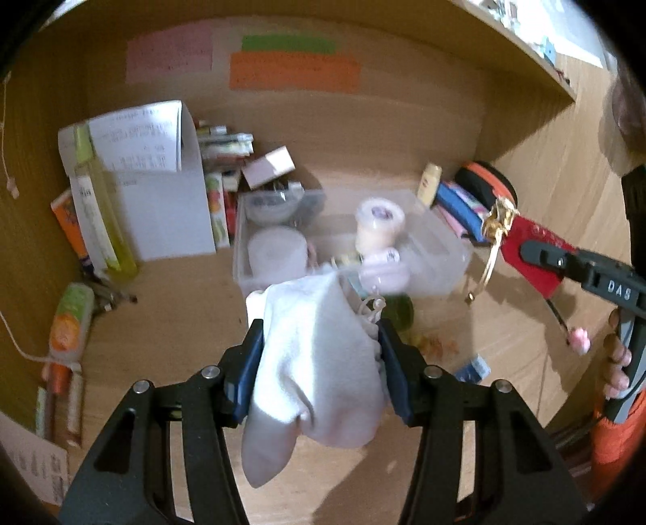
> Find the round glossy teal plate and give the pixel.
This photo doesn't show any round glossy teal plate.
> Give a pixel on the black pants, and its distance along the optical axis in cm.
I can't find the black pants in this picture.
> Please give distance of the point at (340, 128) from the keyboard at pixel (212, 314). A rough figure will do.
I don't see the keyboard anywhere in the frame.
